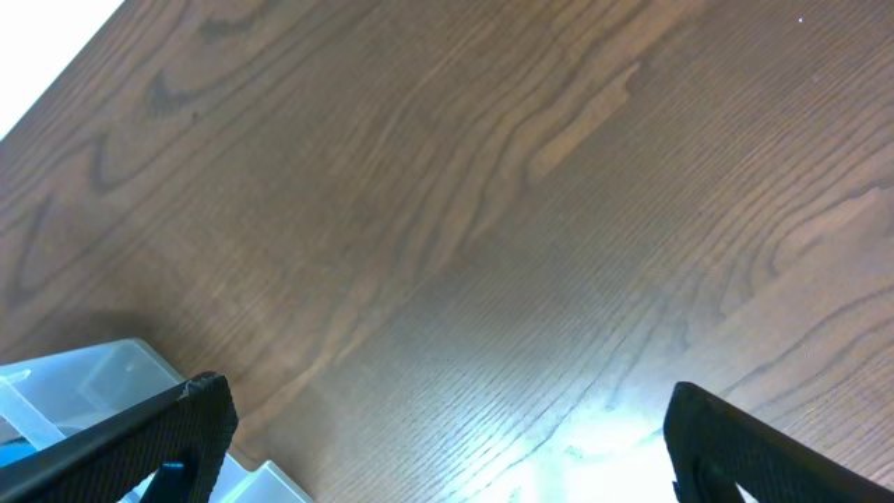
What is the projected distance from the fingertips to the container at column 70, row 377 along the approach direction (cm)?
17.7 centimeters
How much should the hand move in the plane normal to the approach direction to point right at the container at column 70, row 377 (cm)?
left: 26.4 centimeters, down: 14.3 centimeters
